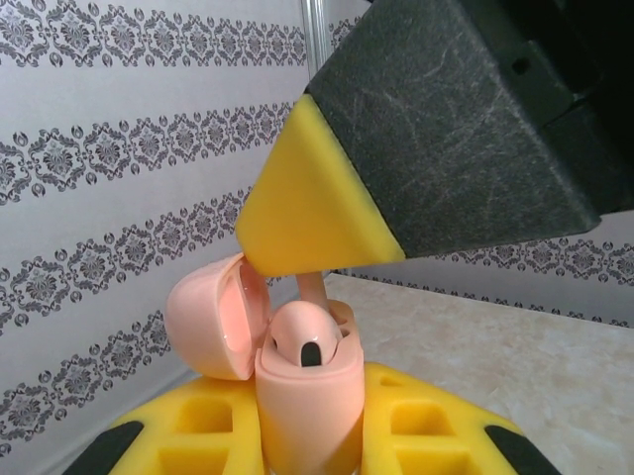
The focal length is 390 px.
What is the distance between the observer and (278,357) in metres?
0.07

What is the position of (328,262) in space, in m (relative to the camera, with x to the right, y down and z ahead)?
(0.004, 0.004, 0.077)

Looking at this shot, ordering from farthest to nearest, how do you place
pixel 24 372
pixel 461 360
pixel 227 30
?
pixel 227 30 → pixel 461 360 → pixel 24 372

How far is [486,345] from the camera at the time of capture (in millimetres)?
569

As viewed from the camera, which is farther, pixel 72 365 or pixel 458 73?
pixel 72 365

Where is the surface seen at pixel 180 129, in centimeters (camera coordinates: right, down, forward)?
(-19.0, -16.4, 57.0)

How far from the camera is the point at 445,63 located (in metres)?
0.07

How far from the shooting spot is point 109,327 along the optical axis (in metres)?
0.51

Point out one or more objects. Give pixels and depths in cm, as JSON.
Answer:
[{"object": "pink charging case", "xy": [308, 406], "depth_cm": 6.4}]

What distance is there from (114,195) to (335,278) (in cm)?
48.2

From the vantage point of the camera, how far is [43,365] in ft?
1.49

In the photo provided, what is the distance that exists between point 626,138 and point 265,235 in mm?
70

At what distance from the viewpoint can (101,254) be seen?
0.50 meters

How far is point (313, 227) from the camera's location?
0.08 metres

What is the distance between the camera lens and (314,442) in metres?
0.07

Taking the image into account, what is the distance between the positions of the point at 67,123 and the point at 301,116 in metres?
0.49

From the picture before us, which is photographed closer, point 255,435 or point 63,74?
point 255,435

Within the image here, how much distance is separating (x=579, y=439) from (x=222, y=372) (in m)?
0.48
